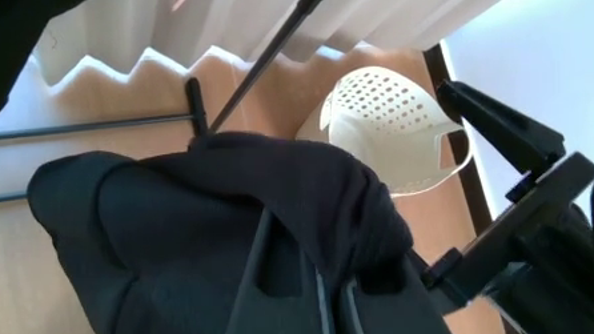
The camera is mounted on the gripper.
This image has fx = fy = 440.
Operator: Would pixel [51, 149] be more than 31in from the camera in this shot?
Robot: Yes.
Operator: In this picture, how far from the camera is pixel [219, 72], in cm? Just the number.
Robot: 141.0
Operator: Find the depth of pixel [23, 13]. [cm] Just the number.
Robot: 44.4
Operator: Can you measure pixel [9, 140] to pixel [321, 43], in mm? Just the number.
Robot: 935
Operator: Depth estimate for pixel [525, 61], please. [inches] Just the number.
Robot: 55.8
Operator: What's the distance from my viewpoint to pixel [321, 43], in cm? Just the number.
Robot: 141.3
